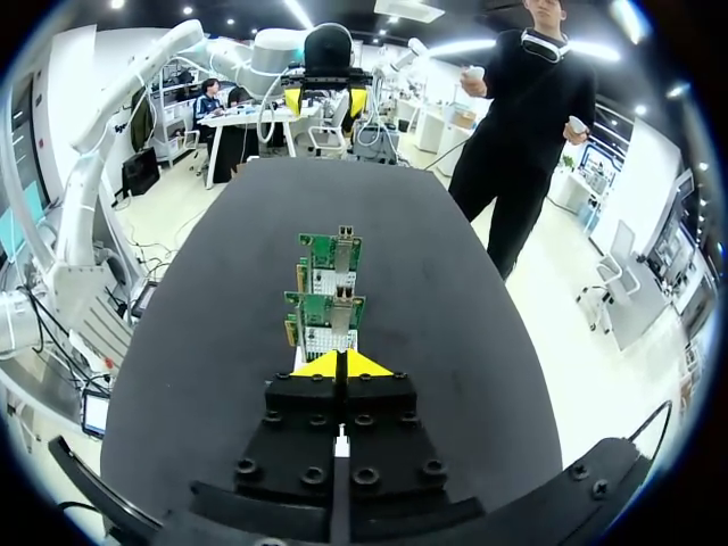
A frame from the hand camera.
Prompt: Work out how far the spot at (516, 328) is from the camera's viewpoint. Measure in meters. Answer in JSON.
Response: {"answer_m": 0.338}

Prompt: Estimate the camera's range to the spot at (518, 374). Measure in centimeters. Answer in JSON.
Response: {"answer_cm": 27.4}

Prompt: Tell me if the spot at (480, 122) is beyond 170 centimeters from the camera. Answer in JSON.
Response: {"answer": false}

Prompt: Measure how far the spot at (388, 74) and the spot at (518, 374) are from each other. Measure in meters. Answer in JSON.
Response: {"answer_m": 2.461}

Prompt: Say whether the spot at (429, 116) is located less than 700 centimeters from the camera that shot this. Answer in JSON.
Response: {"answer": true}

